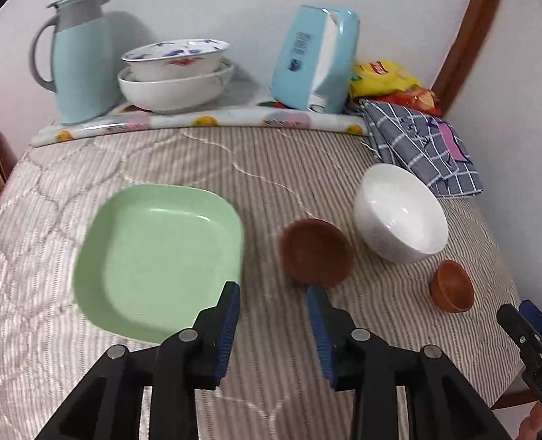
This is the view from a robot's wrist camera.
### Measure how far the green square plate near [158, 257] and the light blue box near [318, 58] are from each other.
36.1 centimeters.

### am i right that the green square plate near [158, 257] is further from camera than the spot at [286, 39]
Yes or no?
No.

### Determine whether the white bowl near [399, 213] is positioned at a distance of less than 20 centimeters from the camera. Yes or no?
No.

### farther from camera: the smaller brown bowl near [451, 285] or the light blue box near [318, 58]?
The light blue box.

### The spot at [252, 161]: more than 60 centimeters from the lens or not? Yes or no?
No.

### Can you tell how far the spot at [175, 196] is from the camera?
22.3 centimeters.

